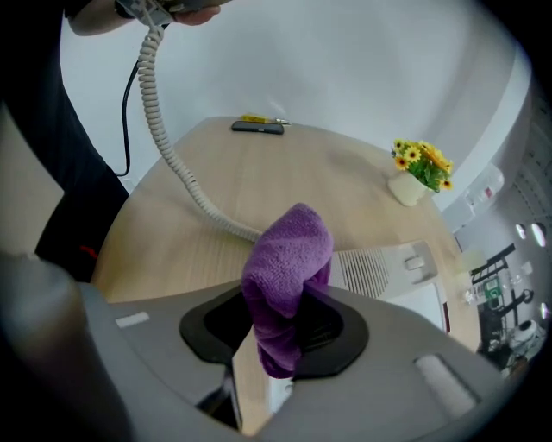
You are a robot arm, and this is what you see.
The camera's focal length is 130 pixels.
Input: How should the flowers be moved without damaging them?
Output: Grip the pale pot gently around its sides and keep it upright, rather than pulling on the blooms.
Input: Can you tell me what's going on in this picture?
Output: A gripper holds a bunched purple cloth over a desk telephone on a light wooden table, while a hand at the top holds the end of the phone's coiled cord and a pot of yellow flowers stands nearby.
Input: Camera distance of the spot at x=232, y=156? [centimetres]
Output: I'd estimate 26.8 cm.
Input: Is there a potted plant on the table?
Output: Yes, a small potted plant is standing on the table.
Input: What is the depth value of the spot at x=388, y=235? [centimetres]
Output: Roughly 20.5 cm from the viewpoint.
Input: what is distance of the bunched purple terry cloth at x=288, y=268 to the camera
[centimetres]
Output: It's about 8.1 cm away.
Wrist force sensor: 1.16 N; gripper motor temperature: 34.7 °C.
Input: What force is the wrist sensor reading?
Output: 1.16 N
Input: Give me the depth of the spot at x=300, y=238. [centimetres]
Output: Close to 9.5 cm.
